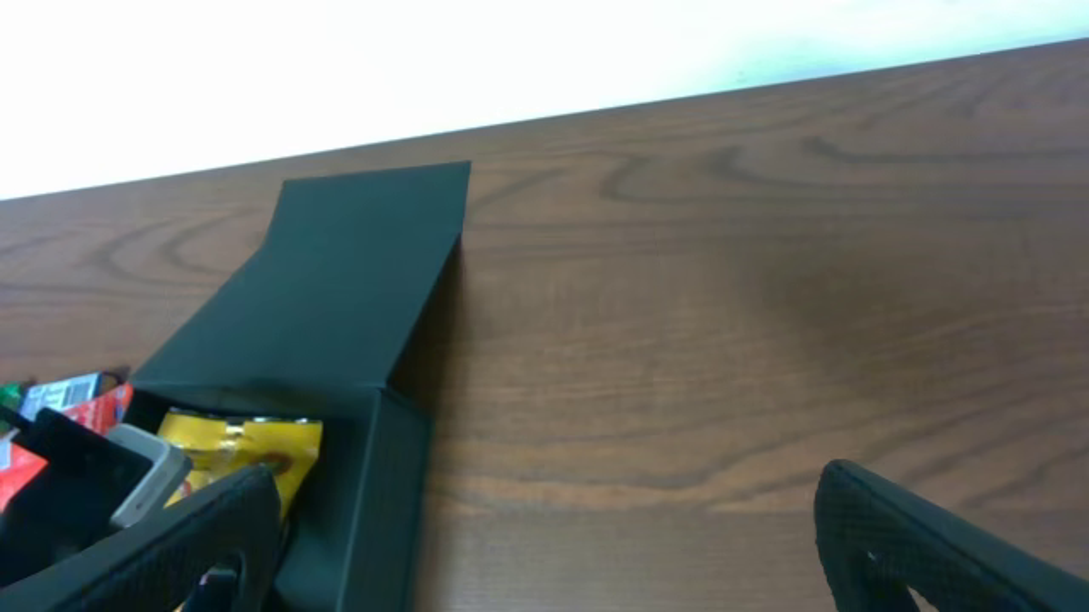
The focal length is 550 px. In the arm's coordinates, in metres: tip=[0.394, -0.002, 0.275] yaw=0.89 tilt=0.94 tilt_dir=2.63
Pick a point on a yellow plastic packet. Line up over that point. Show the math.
Yellow plastic packet: pixel (228, 444)
Where the gripper would land: (645, 570)
Offset right in the picture ~ -0.292 m
Offset up in the picture ~ 0.081 m
Picture right, in the arm's axes = (cos(yaw), sin(yaw)) = (cos(0.89), sin(0.89)) = (0.629, 0.777)
Picture up, in the arm's axes = (-sin(yaw), cos(yaw)) = (-0.777, 0.629)
Move = offset right * picture right + offset up * picture up = -0.292 * (0.629, 0.777) + 0.081 * (-0.777, 0.629) = (-0.247, -0.176) m
Target = tip + move = (0.394, -0.002) + (-0.247, -0.176) = (0.147, -0.178) m
Length of the move = sqrt((-0.247)**2 + (-0.176)**2) = 0.303 m
Lined up already (within 0.02 m)? 0.303 >= 0.02, so no
